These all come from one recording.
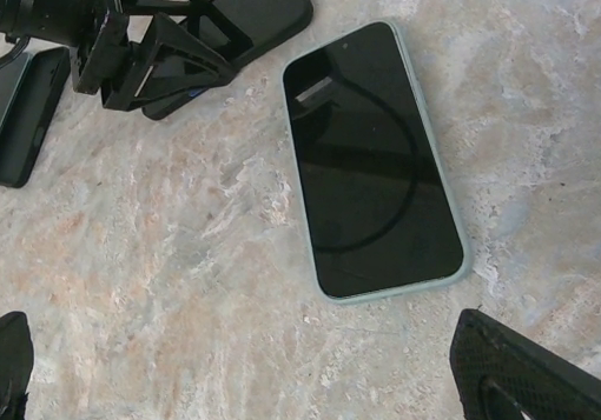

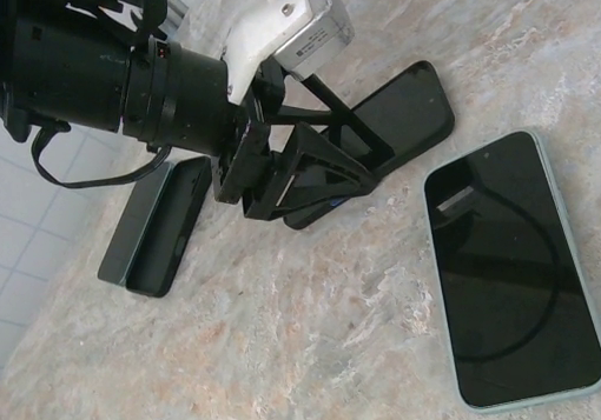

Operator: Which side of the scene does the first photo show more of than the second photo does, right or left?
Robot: right
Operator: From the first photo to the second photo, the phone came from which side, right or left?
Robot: left
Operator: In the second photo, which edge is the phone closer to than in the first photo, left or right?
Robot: right
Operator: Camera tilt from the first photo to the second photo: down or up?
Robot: up
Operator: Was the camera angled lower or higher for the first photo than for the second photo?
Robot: lower
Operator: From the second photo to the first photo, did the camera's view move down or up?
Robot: down
